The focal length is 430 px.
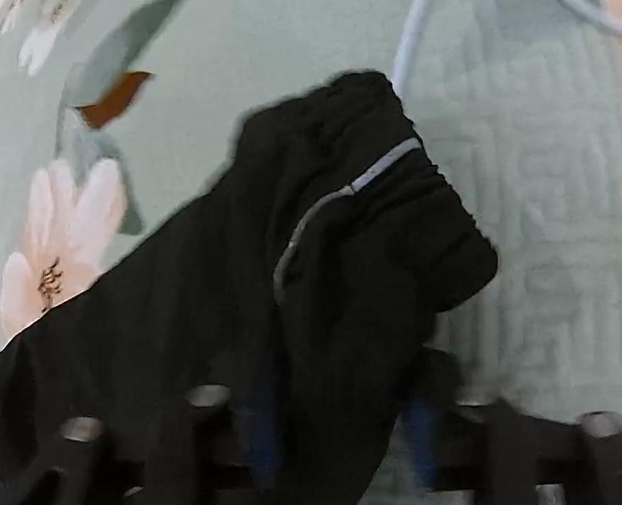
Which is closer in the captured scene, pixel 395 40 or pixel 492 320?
pixel 492 320

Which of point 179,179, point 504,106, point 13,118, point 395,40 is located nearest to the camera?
point 504,106

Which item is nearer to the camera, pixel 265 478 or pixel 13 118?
pixel 265 478

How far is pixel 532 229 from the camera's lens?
0.121 metres

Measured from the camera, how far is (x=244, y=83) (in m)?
0.197

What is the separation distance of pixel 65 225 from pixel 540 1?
0.308 metres

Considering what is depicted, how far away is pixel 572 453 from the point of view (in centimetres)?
7.0

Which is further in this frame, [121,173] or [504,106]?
[121,173]

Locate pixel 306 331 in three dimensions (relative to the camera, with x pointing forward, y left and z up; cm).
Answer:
(11.0, 0.1, -2.1)

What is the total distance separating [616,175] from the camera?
10.8 centimetres

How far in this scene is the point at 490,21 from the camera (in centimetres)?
13.7

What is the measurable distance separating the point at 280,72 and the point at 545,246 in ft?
0.451

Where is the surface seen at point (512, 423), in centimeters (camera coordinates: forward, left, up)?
(7.6, -4.0, -3.6)

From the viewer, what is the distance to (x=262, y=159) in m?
0.129

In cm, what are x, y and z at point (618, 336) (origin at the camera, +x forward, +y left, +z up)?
(10.2, -9.0, -2.8)

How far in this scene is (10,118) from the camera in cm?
41.9

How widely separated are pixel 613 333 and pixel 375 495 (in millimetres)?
95

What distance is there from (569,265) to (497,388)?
43mm

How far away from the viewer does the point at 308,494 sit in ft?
0.365

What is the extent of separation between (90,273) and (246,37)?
16.7cm

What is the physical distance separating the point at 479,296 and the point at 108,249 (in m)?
0.204

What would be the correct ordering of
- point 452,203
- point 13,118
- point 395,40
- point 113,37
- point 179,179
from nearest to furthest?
point 452,203, point 395,40, point 179,179, point 113,37, point 13,118

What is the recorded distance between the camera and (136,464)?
0.077 m
